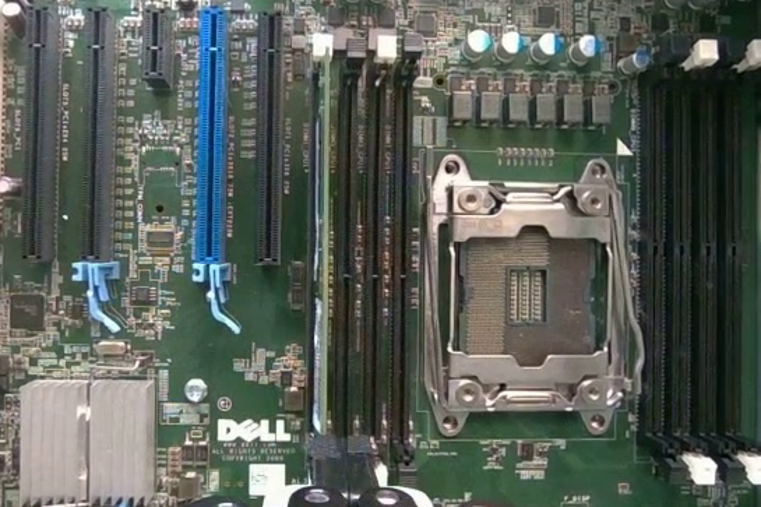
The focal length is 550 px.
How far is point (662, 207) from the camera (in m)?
0.209
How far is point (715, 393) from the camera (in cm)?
20.7
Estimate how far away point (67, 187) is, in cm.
20.0
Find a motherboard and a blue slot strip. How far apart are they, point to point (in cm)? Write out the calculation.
Motherboard: pixel (268, 182), depth: about 19.6 cm
Blue slot strip: pixel (210, 266), depth: about 19.1 cm
Offset across the image: about 3.6 cm
Depth offset = 19.6 - 19.1 = 0.5 cm
Distance = sqrt(offset across the image^2 + depth offset^2) = sqrt(3.6^2 + 0.5^2) = 3.6 cm
